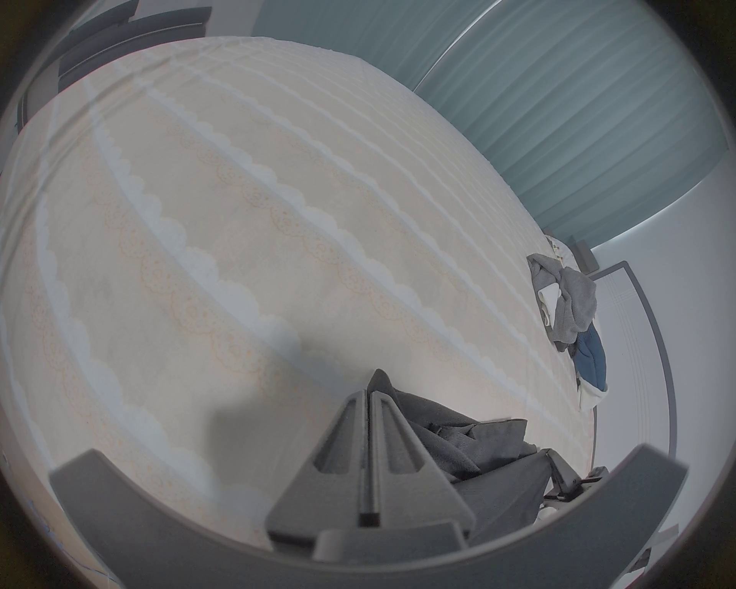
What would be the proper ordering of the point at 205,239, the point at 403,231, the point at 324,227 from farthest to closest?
the point at 403,231 → the point at 324,227 → the point at 205,239

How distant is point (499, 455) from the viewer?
0.12 metres

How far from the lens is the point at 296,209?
5.01 inches

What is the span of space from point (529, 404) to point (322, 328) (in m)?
0.29

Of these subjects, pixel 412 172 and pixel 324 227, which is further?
pixel 412 172

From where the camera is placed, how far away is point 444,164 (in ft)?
1.08

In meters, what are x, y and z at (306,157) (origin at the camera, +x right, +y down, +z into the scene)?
(-0.053, -0.122, 0.151)

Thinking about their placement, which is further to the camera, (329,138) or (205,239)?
(329,138)

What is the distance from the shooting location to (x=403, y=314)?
0.14 meters

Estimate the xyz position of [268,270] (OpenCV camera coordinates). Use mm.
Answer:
(-55, -13, 104)

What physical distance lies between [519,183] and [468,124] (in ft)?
1.69

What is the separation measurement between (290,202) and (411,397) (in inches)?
5.98

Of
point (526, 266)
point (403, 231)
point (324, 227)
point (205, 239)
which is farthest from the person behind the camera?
point (526, 266)

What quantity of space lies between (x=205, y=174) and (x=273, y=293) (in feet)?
0.34

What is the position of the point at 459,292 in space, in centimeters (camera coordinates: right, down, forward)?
(9.3, -0.3, 18.7)

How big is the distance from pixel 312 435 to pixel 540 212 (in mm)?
1733

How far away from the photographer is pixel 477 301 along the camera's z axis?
0.656ft

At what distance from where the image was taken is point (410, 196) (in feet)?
0.68

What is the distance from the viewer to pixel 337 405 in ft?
0.32

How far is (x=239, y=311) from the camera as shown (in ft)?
0.29

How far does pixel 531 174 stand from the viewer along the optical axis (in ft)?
3.08

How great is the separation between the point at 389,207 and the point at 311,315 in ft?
0.42
